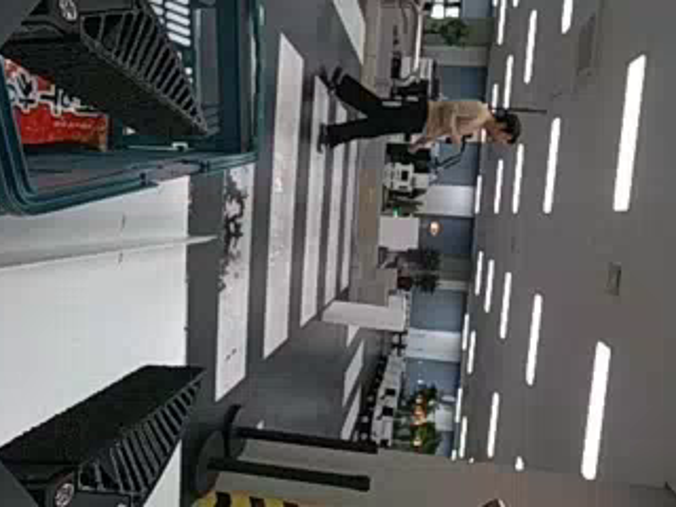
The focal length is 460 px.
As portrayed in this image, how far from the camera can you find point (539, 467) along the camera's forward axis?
17.571 feet

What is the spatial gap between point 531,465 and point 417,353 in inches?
343.05

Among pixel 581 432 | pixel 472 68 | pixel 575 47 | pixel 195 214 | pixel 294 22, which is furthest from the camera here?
pixel 472 68

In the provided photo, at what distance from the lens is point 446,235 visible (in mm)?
14098

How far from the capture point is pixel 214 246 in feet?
7.865

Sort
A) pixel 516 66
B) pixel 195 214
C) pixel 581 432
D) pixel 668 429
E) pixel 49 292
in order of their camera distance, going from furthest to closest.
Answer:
pixel 516 66 → pixel 581 432 → pixel 668 429 → pixel 195 214 → pixel 49 292

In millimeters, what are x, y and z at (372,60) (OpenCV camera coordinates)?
(496, -2712, 6373)

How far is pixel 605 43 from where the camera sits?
14.523 ft

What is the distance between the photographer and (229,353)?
2.690 metres

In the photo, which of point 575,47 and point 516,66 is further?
point 516,66

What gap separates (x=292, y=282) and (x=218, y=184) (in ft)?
5.189

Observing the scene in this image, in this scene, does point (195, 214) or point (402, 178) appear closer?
point (195, 214)

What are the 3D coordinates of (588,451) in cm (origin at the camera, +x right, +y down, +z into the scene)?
(218.8, 173.0, 384.6)

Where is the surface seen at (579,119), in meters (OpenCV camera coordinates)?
(2.760, -1.533, 5.023)

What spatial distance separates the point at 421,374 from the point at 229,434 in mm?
12351

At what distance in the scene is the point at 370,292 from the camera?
743.4cm

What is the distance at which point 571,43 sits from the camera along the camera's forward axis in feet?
18.119

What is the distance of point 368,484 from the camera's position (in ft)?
7.469

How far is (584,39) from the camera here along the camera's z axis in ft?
16.375

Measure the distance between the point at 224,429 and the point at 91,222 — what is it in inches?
98.59

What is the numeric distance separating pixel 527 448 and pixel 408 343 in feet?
27.792

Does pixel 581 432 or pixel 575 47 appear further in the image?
pixel 575 47

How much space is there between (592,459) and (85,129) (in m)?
4.566
